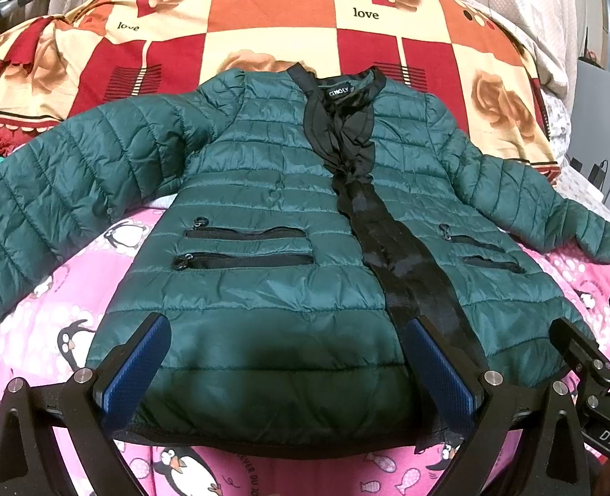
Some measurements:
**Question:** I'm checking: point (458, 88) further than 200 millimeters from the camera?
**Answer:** Yes.

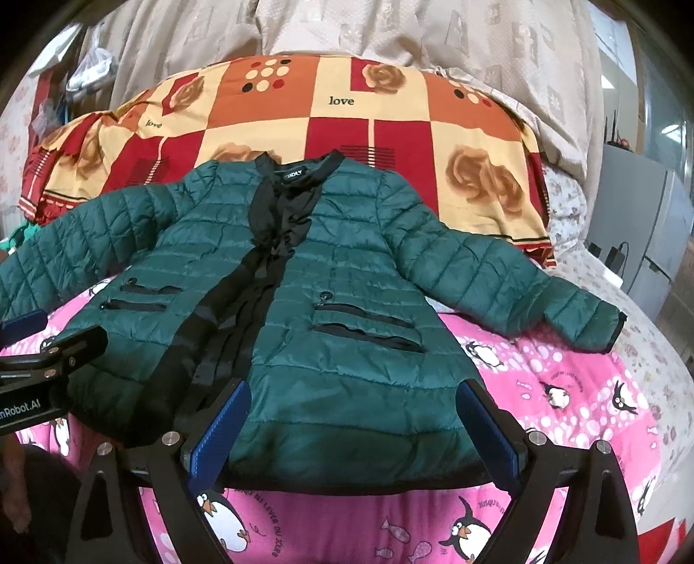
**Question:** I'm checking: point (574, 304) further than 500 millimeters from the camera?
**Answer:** No.

